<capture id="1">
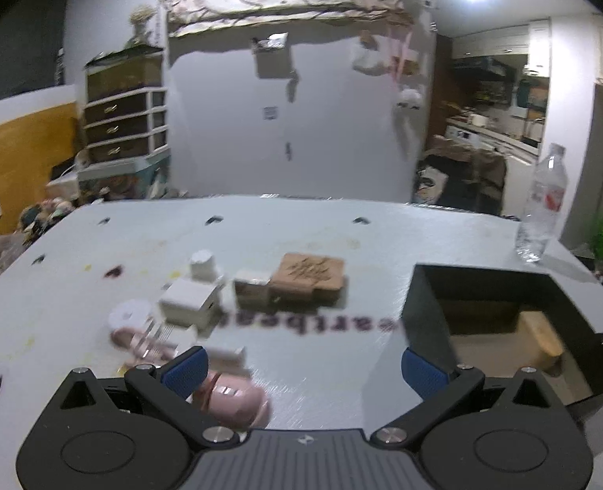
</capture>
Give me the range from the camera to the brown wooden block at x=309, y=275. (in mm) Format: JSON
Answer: {"result_mm": 327}
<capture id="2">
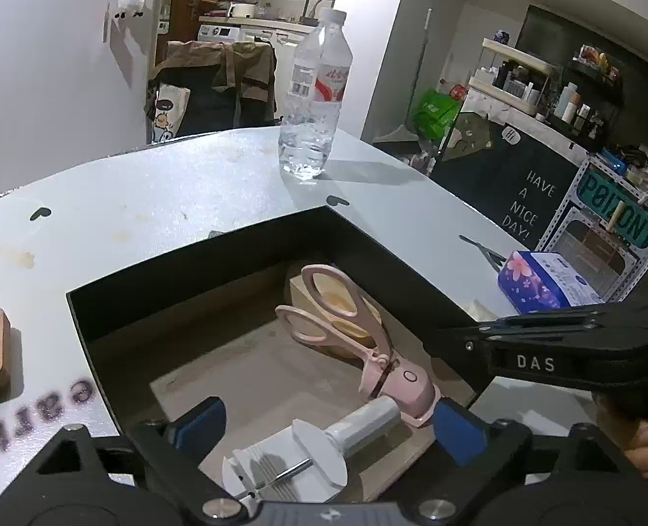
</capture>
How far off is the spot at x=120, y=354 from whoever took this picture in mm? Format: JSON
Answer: {"result_mm": 207}
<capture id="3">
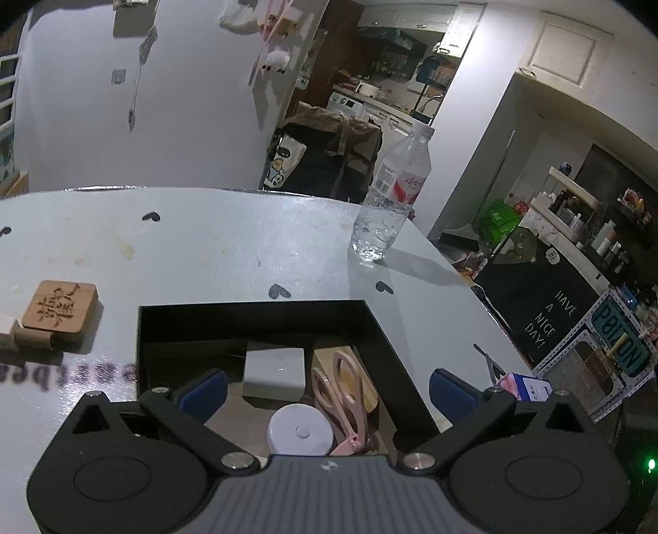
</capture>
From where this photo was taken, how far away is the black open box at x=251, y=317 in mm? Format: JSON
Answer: {"result_mm": 246}
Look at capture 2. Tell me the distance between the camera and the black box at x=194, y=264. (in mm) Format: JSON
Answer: {"result_mm": 221}
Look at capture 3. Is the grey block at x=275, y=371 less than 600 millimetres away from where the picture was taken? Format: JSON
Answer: {"result": true}
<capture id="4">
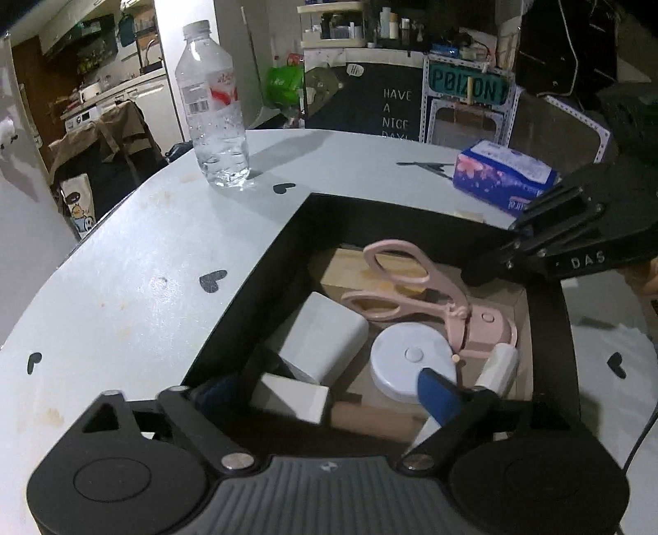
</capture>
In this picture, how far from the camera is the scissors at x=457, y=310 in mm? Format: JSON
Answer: {"result_mm": 184}
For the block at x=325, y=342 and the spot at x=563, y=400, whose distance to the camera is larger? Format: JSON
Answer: {"result": "block at x=325, y=342"}
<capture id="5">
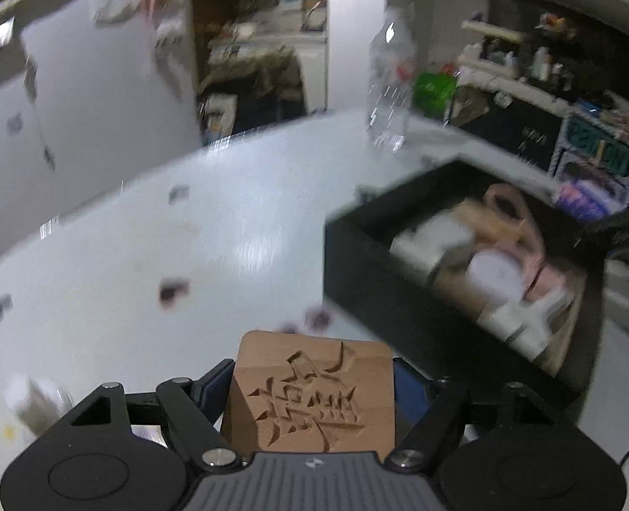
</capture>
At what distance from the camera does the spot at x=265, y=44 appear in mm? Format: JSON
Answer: {"result_mm": 2078}
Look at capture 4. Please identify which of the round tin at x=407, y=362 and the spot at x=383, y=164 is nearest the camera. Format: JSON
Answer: {"result": "round tin at x=407, y=362"}
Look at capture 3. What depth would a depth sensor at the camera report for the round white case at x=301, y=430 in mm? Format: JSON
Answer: {"result_mm": 222}
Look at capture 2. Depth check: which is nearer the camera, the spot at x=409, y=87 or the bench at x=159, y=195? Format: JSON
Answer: {"result": "bench at x=159, y=195"}
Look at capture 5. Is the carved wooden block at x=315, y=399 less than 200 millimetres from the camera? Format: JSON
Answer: {"result": true}
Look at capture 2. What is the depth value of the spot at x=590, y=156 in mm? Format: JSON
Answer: {"result_mm": 1061}
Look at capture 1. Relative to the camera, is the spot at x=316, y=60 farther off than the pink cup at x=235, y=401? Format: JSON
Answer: {"result": true}
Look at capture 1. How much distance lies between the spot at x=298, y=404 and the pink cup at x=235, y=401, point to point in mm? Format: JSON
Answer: {"result_mm": 52}
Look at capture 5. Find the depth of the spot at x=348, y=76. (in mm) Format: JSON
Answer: {"result_mm": 1740}
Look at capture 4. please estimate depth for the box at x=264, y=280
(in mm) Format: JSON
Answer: {"result_mm": 171}
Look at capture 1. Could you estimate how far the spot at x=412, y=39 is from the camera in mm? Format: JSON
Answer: {"result_mm": 952}
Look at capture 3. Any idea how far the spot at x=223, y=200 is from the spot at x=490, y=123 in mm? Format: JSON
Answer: {"result_mm": 1559}
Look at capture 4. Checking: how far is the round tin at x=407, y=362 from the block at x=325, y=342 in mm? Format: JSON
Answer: {"result_mm": 50}
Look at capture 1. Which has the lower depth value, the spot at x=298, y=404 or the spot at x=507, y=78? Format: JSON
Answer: {"result": "spot at x=298, y=404"}
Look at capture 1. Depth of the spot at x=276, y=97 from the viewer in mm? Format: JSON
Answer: {"result_mm": 1129}
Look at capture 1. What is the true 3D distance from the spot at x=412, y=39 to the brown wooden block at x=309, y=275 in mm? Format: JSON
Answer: {"result_mm": 1194}
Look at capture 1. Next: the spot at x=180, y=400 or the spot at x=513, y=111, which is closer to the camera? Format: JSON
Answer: {"result": "spot at x=180, y=400"}
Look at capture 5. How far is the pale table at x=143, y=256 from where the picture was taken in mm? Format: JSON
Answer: {"result_mm": 275}
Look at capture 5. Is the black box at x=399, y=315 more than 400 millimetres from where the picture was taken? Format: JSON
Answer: {"result": false}
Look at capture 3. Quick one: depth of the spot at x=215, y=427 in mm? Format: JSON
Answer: {"result_mm": 216}
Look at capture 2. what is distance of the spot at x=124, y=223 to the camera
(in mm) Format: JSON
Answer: {"result_mm": 330}
